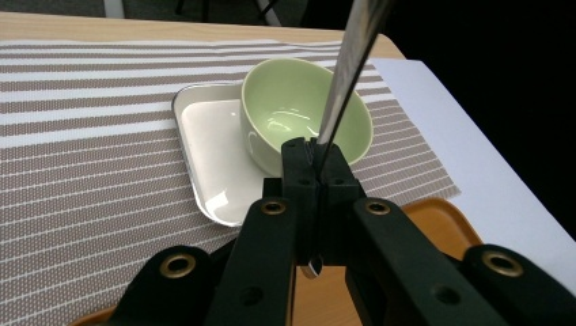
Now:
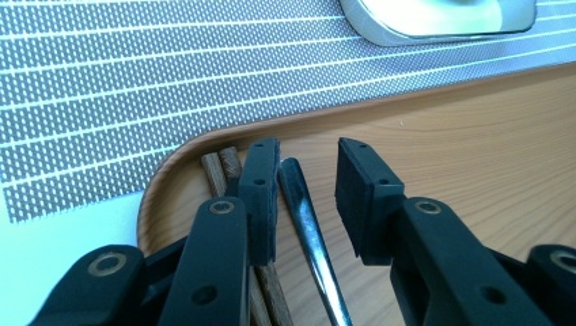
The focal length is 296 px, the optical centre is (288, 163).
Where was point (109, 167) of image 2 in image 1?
out of view
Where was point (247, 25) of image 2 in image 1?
[124, 216]
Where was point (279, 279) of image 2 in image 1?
out of view
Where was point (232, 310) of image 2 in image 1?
on the gripper
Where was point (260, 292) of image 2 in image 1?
out of view
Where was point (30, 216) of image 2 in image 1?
out of view
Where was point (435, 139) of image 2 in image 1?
hidden
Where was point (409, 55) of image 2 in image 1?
hidden
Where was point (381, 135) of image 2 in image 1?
hidden
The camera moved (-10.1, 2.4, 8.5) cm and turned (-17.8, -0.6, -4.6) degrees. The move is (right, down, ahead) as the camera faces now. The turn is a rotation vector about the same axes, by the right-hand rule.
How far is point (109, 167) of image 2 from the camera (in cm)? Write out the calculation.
Match in image 1: out of view, so can't triangulate
Depth ~ 10.3 cm
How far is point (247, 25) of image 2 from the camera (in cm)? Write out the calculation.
Match in image 1: (124, 216)
Lens distortion: small
Without the rotation = (124, 216) rotated by (17.8, 0.6, 4.6) degrees = (128, 110)
Parallax in x = 128 - 247 = -119 px
Pixels from centre = 128 - 288 = -160 px
Depth = (focal length * move right - pixels from centre * move ahead) / parallax = (296 * (-10.1) - (-160) * 8.5) / (-119) = (-2989.6 - (-1360)) / (-119) = -1629.6 / (-119) = 13.7 cm
